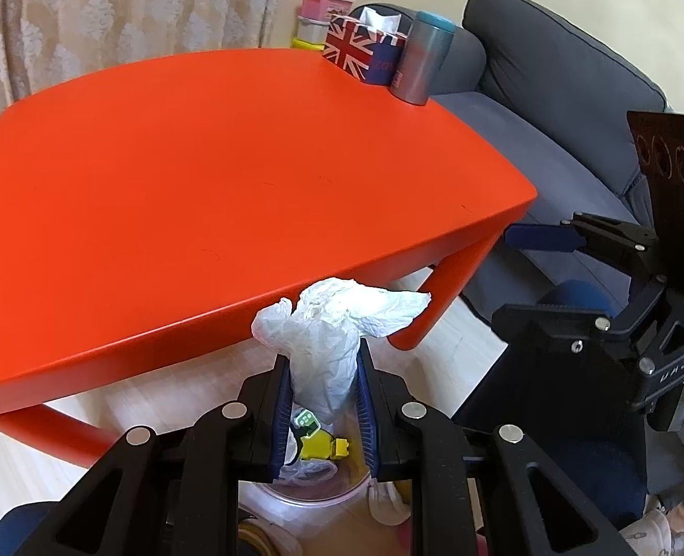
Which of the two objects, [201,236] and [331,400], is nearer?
[331,400]

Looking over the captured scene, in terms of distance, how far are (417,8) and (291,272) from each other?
1.602 meters

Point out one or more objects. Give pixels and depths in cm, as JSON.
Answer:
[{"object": "grey sofa", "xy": [552, 76], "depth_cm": 69.1}, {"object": "Union Jack tissue box", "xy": [362, 48], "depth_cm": 42.4}, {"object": "crumpled white tissue", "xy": [331, 330], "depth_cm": 9.9}, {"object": "grey tumbler", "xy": [423, 59], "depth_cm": 38.7}, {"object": "orange table", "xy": [196, 191], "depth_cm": 21.7}]

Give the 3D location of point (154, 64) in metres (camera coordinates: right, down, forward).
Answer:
(-0.303, -0.352, 0.368)

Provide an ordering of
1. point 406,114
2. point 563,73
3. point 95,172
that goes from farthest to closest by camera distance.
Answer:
point 563,73 → point 406,114 → point 95,172

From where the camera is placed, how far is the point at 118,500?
41 mm

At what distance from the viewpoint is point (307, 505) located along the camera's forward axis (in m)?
0.314

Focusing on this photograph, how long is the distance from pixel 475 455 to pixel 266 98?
1.325 ft

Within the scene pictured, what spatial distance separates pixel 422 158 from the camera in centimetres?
33.6

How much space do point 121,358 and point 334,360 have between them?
0.133 meters

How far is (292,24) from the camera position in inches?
47.66

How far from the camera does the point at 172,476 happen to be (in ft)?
0.199

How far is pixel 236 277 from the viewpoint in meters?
0.183

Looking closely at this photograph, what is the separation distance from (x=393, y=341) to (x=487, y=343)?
0.298m

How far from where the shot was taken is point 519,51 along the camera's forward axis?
711 millimetres

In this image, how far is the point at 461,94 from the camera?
0.762 metres

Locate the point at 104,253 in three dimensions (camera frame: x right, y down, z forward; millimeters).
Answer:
(-154, -16, 165)

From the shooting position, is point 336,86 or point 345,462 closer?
point 336,86
